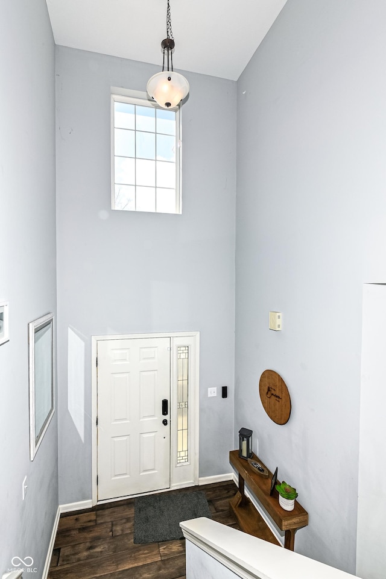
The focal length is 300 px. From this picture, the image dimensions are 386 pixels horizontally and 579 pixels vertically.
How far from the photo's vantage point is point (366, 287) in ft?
6.36

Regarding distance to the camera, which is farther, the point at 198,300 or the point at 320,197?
the point at 198,300

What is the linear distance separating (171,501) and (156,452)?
0.54 meters

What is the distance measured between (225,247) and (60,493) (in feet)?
11.3

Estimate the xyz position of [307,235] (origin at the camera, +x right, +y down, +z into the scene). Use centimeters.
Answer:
(95, -45, 251)

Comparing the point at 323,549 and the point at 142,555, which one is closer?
the point at 323,549

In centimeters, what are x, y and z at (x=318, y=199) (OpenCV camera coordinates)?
(99, -71, 238)

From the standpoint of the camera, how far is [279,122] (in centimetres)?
293

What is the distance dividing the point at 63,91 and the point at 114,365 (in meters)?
3.14

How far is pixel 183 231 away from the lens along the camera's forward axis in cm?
379

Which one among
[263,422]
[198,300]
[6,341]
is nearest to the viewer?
[6,341]

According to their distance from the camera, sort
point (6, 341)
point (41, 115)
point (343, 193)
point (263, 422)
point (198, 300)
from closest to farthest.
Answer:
point (6, 341)
point (343, 193)
point (41, 115)
point (263, 422)
point (198, 300)

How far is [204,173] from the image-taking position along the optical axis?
388 cm

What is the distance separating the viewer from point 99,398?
3.52 metres

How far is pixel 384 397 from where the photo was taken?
1894 mm

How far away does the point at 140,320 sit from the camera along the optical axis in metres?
3.64

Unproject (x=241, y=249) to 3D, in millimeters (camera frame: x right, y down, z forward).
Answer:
(608, -499, 3799)

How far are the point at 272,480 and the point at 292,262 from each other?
195 cm

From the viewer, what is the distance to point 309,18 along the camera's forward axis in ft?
8.16

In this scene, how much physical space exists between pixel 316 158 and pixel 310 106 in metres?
0.46

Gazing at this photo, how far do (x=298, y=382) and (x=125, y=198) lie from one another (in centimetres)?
282

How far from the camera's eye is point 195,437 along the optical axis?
385 cm
